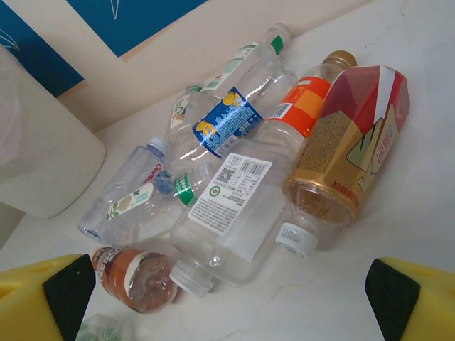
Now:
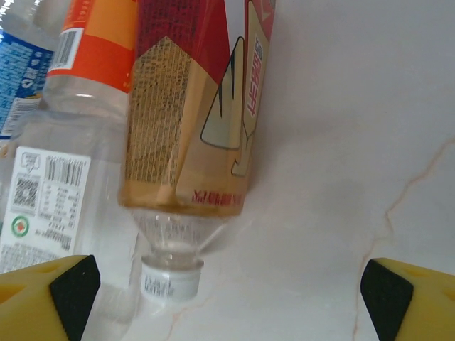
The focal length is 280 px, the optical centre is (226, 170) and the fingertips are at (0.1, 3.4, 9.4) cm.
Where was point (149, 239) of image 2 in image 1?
[294, 206]
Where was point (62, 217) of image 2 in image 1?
[243, 190]
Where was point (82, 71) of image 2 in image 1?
[287, 120]
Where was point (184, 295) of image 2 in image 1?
[304, 247]
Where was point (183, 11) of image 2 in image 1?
[352, 101]
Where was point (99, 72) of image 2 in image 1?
[295, 123]
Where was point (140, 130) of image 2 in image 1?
[312, 147]
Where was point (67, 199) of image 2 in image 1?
[250, 181]
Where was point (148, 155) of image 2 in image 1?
[313, 158]
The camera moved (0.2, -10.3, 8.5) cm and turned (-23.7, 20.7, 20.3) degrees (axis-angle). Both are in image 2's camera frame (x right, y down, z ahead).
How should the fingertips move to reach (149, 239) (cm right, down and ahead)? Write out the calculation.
Match in image 1: (294, 206)
Lens distortion: small
With the camera's turn undone = (294, 206) rotated by (23.7, -20.7, -20.3) degrees = (180, 81)
Shift in y = 81 - 239 = -158 px
Pixels from centre = 81 - 170 = -89 px
Depth = (focal length * move down - pixels from centre * move ahead) / shift = (280 * (-10.3) - (-89) * 8.5) / (-158) = (-2884 - (-756.5)) / (-158) = -2127.5 / (-158) = 13.5 cm
Right of the camera = (x - centre x) * depth / focal length = (149 - 226) * 13.5 / 280 = -3.7 cm
Down from the camera = (y - centre y) * depth / focal length = (239 - 170) * 13.5 / 280 = 3.3 cm
From the fingertips = (right, down, depth) - fingertips = (-3.7, 3.3, 13.5) - (0.1, 3.4, 9.4) = (-3.8, -0.1, 4.1) cm
Is that point where the fingertips would close? no
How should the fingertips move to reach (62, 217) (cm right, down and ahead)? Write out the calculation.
Match in image 1: (243, 190)
Lens distortion: small
With the camera's turn undone = (243, 190) rotated by (23.7, -20.7, -20.3) degrees = (122, 81)
Shift in y = 81 - 217 = -136 px
Pixels from centre = 81 - 170 = -89 px
Depth = (focal length * move down - pixels from centre * move ahead) / shift = (280 * (-10.3) - (-89) * 8.5) / (-136) = (-2884 - (-756.5)) / (-136) = -2127.5 / (-136) = 15.6 cm
Right of the camera = (x - centre x) * depth / focal length = (62 - 226) * 15.6 / 280 = -9.1 cm
Down from the camera = (y - centre y) * depth / focal length = (217 - 170) * 15.6 / 280 = 2.6 cm
From the fingertips = (right, down, depth) - fingertips = (-9.1, 2.6, 15.6) - (0.1, 3.4, 9.4) = (-9.2, -0.8, 6.2) cm
Is that point where the fingertips would close? no
